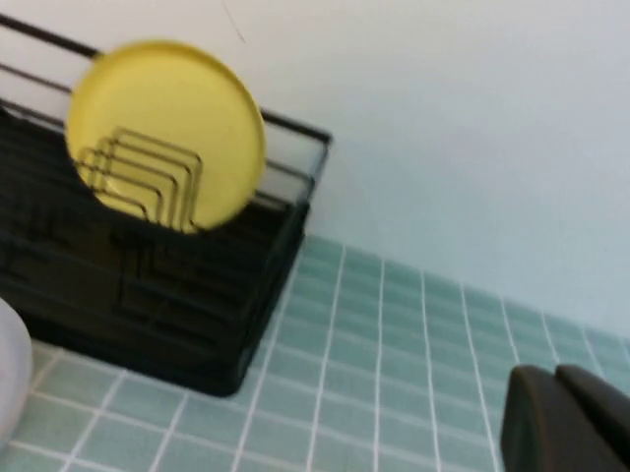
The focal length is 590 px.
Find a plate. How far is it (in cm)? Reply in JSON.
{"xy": [156, 105], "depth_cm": 54.2}
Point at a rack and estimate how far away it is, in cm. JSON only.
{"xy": [154, 299], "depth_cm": 45.9}
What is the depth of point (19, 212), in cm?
49.9
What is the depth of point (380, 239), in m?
0.640
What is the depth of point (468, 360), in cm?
53.8
